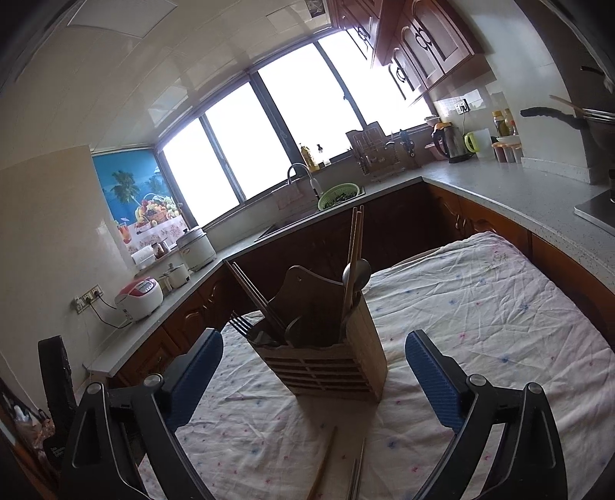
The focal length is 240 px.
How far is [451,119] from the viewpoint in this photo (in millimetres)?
1344

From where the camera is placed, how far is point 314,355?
255 millimetres

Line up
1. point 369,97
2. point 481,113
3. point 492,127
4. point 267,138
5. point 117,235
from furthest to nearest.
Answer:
point 267,138
point 369,97
point 117,235
point 481,113
point 492,127

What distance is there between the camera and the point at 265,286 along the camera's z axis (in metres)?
1.658

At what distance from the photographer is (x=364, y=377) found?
9.66 inches

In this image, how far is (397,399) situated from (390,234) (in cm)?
119.4

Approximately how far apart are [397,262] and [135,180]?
94.99 inches

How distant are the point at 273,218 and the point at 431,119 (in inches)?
63.45

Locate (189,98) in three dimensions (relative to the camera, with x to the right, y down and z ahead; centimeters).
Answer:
(-118.3, -159.1, 162.7)

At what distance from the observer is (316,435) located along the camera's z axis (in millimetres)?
251

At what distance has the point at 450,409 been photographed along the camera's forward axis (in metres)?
0.064

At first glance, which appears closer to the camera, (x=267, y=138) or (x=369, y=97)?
(x=369, y=97)

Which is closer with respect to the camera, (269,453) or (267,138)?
(269,453)

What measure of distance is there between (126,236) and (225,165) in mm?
1165

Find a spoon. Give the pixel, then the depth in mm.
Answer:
[360,275], 237 mm

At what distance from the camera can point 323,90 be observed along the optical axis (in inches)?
65.78

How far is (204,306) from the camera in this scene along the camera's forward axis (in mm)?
1340

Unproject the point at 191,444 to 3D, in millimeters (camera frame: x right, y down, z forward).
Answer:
(-214, 320, 286)
